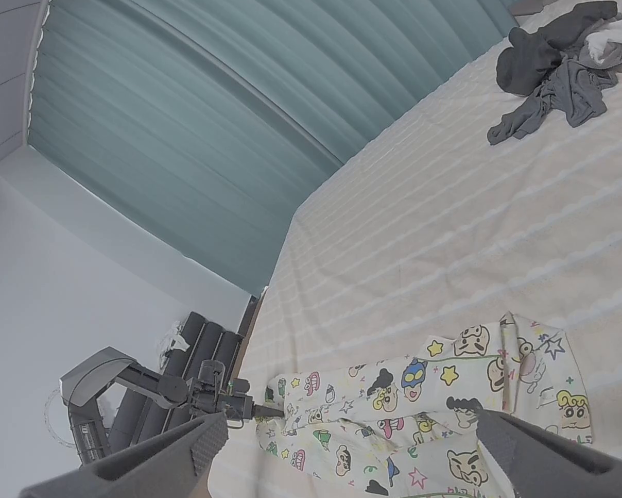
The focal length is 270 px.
Find the distance between the point at (371, 57) and the camera.

roughly 124 centimetres

Find the distance between the point at (545, 293) and the camera.

roughly 25 centimetres

What is the distance between the camera and the point at (197, 110)?

roughly 158 centimetres

camera to the point at (228, 358) distance pls

roughly 224 centimetres

Along the viewing direction, how far away is the point at (187, 346)?

roughly 207 centimetres

How distant is the point at (197, 110) from the point at (371, 57)?

roughly 109 centimetres

Camera-to-point at (239, 471) range?

roughly 53 centimetres

